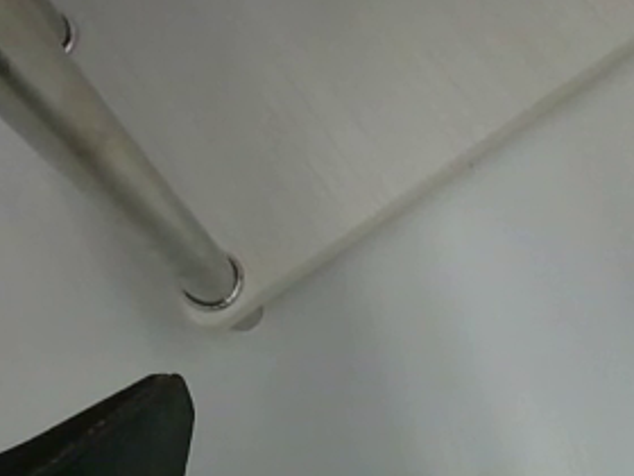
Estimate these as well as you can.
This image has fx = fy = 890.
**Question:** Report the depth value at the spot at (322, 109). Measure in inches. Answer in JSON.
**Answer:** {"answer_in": 17.6}

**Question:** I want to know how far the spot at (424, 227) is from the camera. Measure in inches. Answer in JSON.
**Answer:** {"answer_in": 19.3}

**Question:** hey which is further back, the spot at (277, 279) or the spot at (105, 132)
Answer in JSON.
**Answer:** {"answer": "spot at (277, 279)"}

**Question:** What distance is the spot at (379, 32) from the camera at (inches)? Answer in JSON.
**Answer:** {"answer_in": 18.0}

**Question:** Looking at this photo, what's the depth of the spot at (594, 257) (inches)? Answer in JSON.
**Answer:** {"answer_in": 18.7}

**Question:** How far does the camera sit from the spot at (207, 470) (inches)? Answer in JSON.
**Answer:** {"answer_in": 18.4}

